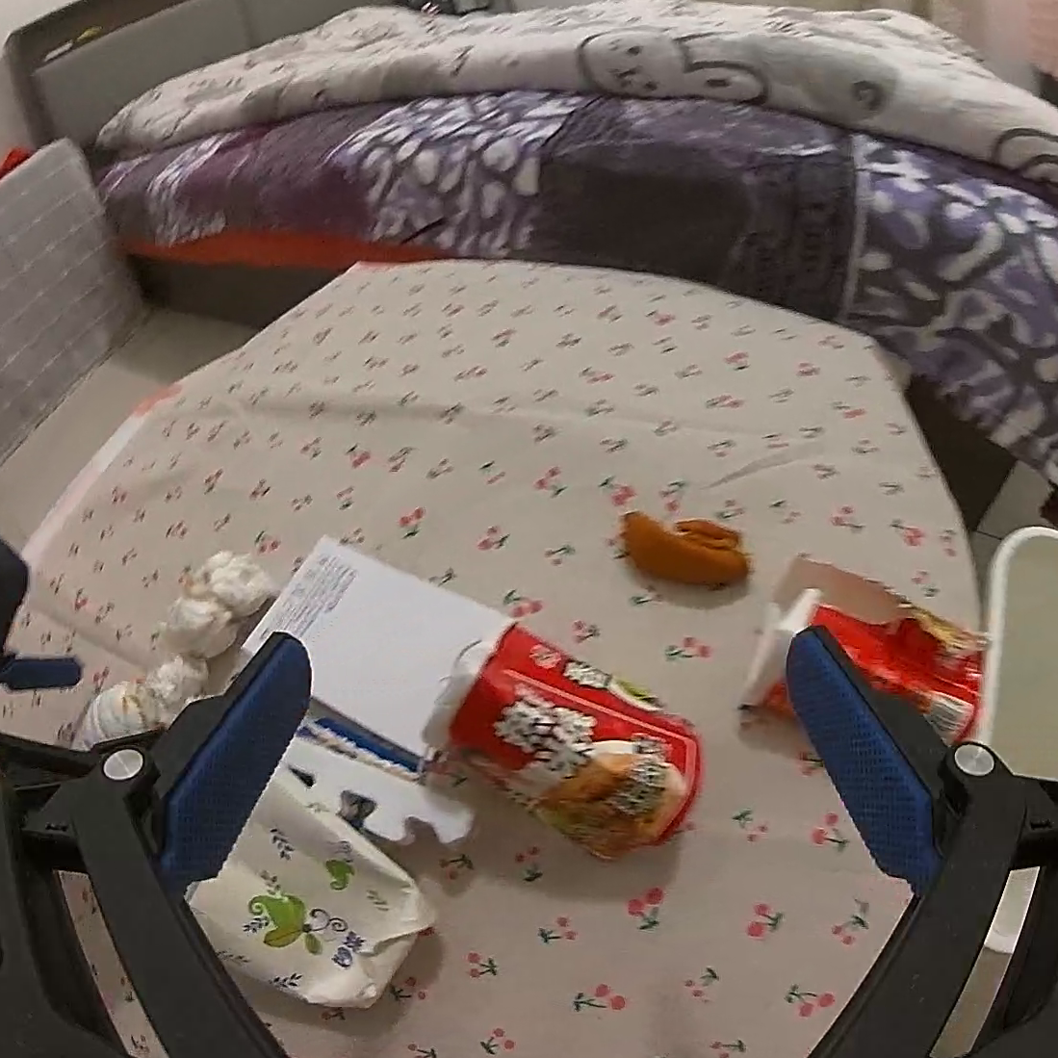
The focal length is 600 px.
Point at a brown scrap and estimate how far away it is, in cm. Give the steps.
Position in the image: (686, 550)
Edge pixels: (621, 543), (750, 559)
Size in the image = sqrt((750 - 621)^2 + (559 - 543)^2) = 130 px
Physical size ≈ 6.0 cm
Depth = focal length * physical size / size in the image = 600 * 6.0 / 130 = 27.7 cm
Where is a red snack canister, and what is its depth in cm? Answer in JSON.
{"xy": [580, 742], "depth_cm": 16.8}
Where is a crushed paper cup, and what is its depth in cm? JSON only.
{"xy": [310, 906], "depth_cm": 15.1}
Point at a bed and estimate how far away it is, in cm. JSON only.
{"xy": [658, 155], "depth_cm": 42.1}
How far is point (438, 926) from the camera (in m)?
0.176
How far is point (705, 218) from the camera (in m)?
0.418
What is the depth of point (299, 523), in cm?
31.5
